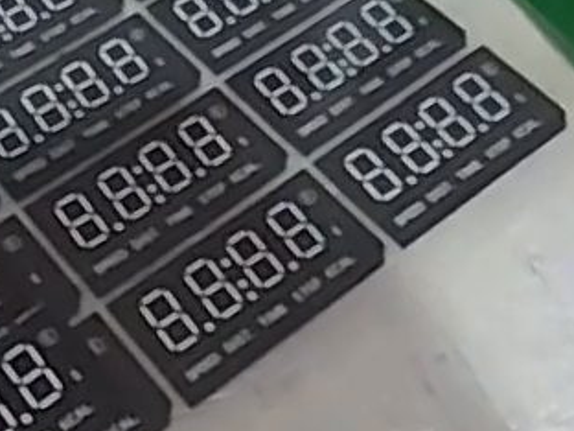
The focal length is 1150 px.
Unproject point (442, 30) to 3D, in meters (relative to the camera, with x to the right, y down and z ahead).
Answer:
(0.063, -0.076, 0.471)

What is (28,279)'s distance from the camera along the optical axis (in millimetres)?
400

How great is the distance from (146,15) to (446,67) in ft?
0.410

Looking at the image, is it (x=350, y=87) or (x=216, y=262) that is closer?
(x=216, y=262)

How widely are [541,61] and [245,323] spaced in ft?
0.553

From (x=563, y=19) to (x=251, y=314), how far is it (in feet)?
0.646

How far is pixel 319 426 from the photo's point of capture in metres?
0.379

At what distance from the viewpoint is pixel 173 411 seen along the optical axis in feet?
1.239

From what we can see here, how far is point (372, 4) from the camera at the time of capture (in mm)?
478

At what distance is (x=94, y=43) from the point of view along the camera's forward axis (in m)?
0.463

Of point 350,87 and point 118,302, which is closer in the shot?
point 118,302

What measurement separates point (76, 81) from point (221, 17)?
0.067m

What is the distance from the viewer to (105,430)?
0.372 metres

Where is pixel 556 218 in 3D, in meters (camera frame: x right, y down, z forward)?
(0.098, 0.001, 0.427)

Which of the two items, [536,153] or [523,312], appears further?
[536,153]

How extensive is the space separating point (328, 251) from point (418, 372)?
0.177ft

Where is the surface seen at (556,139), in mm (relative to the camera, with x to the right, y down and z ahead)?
(102, -29, 446)

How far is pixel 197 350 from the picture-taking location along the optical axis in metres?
0.389

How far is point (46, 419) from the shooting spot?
14.72 inches

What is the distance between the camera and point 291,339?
15.50 inches

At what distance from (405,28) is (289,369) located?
0.524 ft
